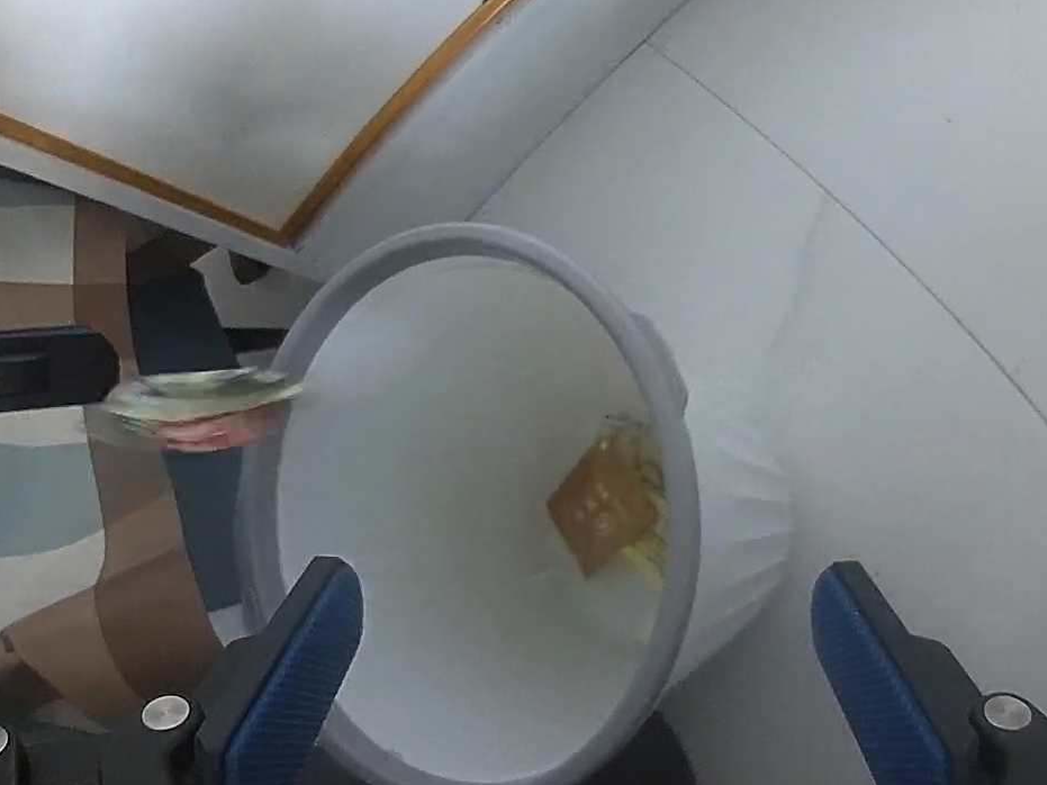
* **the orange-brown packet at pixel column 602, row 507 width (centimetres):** 5.5
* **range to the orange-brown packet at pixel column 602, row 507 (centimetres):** 38.6
